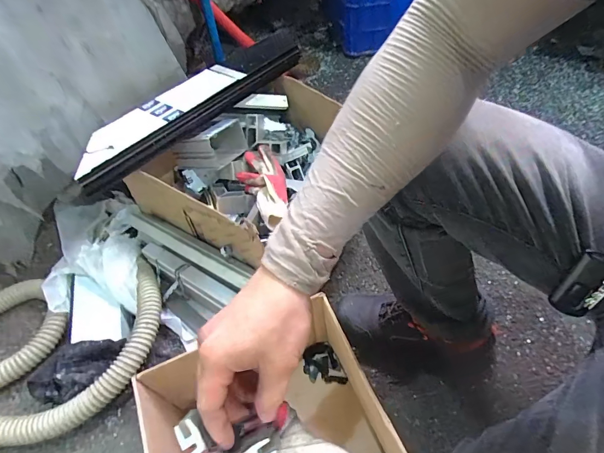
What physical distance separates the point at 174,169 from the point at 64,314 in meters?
0.405

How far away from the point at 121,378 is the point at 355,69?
1304mm

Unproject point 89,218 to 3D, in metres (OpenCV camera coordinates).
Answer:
(-0.537, -0.020, 0.925)

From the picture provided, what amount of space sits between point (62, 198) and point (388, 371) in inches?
35.38

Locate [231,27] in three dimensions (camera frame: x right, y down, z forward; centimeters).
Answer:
(-23.3, -65.5, 120.6)

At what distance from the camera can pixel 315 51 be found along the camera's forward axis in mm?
1589

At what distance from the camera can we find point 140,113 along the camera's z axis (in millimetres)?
768

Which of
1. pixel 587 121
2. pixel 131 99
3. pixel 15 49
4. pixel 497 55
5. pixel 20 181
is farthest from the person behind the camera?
pixel 587 121

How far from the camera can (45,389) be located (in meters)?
0.664

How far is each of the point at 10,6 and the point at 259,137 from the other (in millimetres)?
518

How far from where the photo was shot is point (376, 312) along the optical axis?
0.683m

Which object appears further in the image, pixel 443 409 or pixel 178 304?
pixel 178 304

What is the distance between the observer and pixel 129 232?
0.877 m

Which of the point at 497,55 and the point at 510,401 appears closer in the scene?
the point at 497,55

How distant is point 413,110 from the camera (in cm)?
27.6

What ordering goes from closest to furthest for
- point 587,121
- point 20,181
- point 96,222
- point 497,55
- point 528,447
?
point 497,55
point 528,447
point 20,181
point 96,222
point 587,121

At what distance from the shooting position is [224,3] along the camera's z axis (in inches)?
47.09

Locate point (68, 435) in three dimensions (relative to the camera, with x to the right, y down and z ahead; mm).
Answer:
(-414, 372, 650)

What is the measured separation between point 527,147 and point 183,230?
0.678m

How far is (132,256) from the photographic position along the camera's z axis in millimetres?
784

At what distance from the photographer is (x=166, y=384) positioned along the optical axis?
24.12 inches

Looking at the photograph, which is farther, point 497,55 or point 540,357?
point 540,357

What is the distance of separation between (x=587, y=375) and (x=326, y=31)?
64.20 inches
